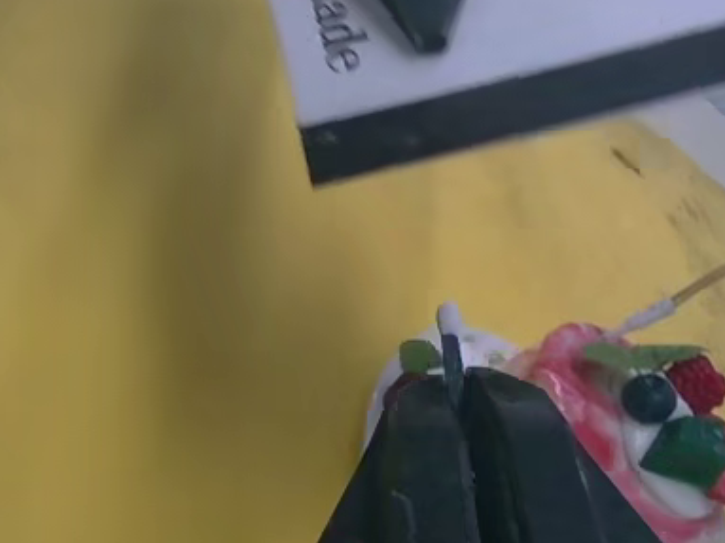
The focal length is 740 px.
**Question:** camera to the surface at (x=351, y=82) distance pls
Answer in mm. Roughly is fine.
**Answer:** 131

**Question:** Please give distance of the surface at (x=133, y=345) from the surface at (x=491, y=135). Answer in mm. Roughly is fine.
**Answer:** 124

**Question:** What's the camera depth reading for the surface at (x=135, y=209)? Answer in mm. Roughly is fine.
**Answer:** 232

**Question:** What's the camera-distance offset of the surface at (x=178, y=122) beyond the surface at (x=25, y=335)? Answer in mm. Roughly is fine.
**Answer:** 73

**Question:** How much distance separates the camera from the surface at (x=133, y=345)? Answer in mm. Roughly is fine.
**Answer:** 205

